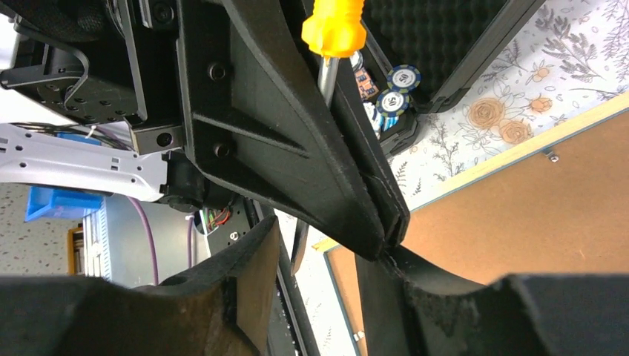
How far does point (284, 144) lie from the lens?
10.3cm

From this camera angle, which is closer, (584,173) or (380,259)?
(380,259)

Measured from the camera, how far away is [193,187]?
1.587 feet

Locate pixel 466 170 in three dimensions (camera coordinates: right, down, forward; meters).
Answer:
(0.180, -0.014, 0.385)

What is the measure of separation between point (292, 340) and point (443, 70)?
41.2 centimetres

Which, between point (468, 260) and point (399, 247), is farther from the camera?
point (468, 260)

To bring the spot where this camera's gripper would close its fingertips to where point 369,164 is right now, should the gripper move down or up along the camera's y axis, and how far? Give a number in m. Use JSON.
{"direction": "up", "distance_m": 0.024}

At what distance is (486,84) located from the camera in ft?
1.28

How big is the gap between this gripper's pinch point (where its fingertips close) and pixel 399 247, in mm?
56

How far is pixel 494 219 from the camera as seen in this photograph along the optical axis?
350 millimetres

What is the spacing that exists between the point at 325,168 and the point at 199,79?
0.06m

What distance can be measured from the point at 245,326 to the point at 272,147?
58mm

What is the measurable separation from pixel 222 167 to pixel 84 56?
0.392 ft

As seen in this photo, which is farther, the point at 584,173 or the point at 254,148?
the point at 584,173

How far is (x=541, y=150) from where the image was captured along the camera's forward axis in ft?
1.11

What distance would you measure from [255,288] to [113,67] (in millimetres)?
170

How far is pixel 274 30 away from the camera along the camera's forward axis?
0.303 ft

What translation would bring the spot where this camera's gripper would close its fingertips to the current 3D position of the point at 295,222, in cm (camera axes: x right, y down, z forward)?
(-3.4, 4.6, 35.5)

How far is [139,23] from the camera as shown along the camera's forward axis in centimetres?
10.8

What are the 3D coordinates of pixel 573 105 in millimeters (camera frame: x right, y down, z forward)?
(274, -81, 340)

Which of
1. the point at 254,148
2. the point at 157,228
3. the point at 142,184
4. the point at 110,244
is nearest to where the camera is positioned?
the point at 254,148

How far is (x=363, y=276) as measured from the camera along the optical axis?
4.26 inches

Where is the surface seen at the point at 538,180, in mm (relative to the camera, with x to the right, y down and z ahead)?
(233, -1, 335)

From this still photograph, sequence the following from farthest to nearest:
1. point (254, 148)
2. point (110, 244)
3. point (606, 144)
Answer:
point (110, 244) → point (606, 144) → point (254, 148)

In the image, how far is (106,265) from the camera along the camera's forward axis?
781 millimetres

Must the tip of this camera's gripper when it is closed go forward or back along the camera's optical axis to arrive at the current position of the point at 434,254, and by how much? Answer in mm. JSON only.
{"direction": "forward", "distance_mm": 227}

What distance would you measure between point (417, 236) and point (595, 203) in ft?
0.57
